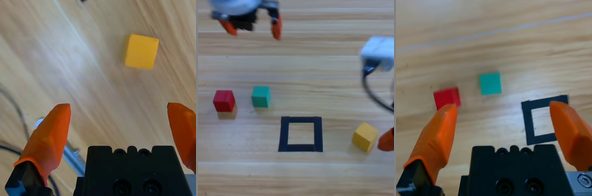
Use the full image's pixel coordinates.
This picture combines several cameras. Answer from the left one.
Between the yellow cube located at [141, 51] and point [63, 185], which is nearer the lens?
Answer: the yellow cube located at [141, 51]
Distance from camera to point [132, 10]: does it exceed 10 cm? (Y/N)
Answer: Y
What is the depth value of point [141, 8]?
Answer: 24.1 cm
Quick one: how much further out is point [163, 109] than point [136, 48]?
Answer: 6.5 cm
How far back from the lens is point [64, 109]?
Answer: 12.8 cm
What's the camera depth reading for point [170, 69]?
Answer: 26.4 cm
